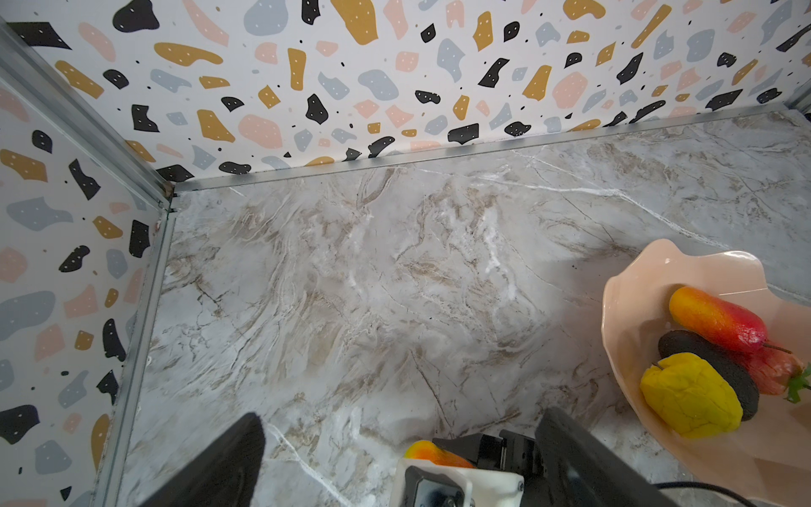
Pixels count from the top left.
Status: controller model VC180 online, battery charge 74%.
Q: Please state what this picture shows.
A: The picture shows a marbled surface enclosed by terrazzo-patterned panels, with a pink scalloped bowl of produce-like items on the right and parts of a gripper at the bottom.
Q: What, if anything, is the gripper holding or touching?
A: An orange-yellow object is partly visible near the gripper, but it is not clear whether the gripper is touching it.
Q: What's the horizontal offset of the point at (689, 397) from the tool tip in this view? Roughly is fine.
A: right 0.27 m
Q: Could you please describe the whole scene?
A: A grey and brown marbled surface is bordered at the back and left by white panels with a speckled terrazzo pattern and metallic edging. On the right, a pale pink bowl with a wavy rim holds several items resembling fruit or vegetables, in red, orange, yellow and dark colours. Dark, blurred gripper parts and a black and white device appear along the bottom edge, with an orange-yellow object partly visible beside the device.
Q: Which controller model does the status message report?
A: The status message reports controller model VC180.
